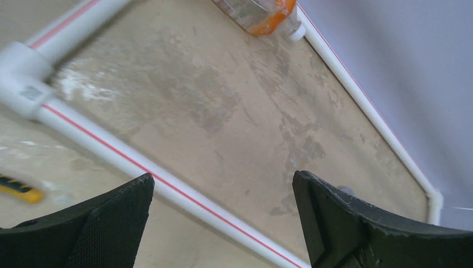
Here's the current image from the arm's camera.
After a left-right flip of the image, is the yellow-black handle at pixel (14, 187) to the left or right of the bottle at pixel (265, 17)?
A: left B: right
B
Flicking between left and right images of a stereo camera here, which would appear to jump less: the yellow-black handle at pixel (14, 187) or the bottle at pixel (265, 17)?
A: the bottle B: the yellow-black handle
A
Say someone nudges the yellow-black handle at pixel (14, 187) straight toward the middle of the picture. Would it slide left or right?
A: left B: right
B
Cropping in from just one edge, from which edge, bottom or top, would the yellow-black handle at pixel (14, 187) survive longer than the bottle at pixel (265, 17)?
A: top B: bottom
A
